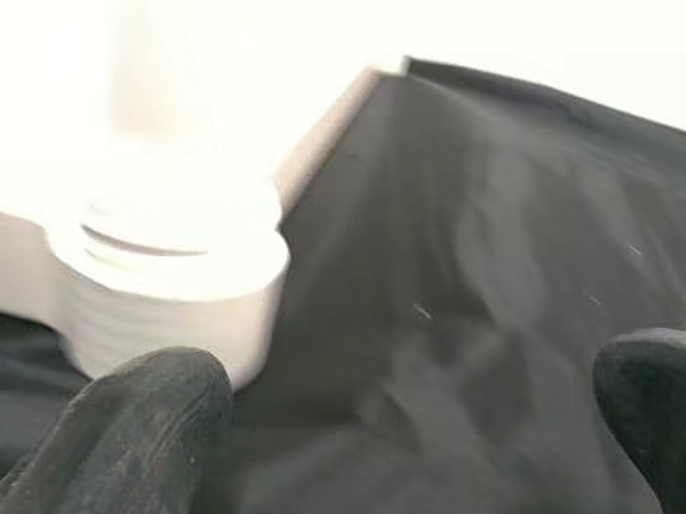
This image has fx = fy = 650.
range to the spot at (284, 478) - 13.5 centimetres.
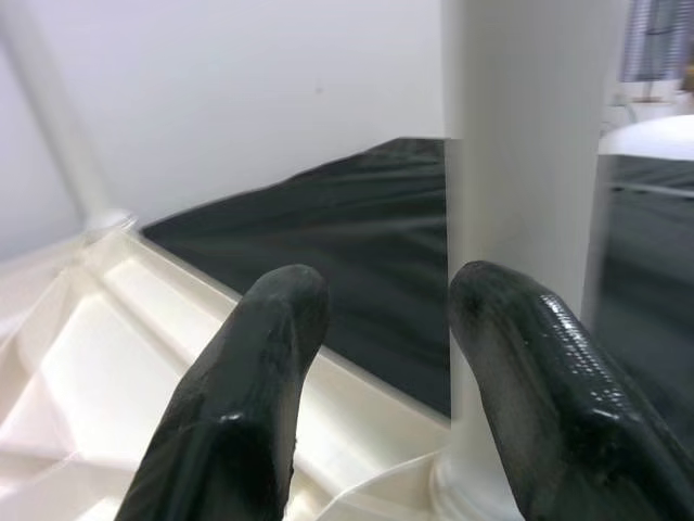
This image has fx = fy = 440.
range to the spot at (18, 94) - 45.2 centimetres.
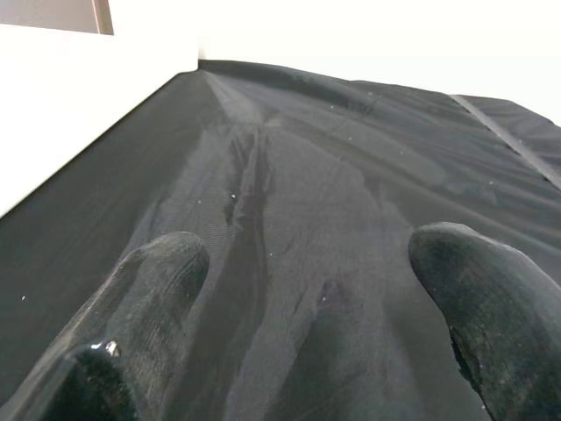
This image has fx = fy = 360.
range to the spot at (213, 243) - 20.8 centimetres.
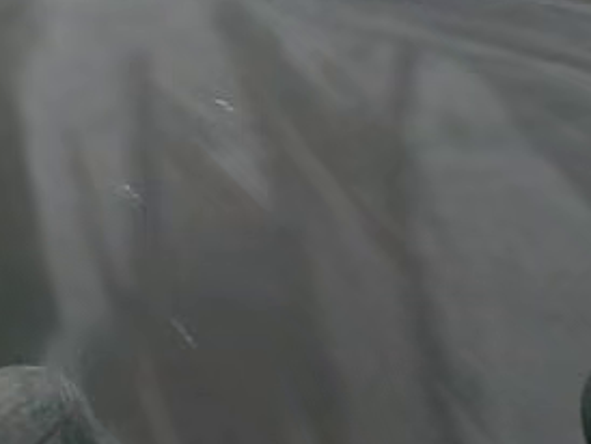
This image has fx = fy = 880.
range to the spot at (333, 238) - 16.9 centimetres.
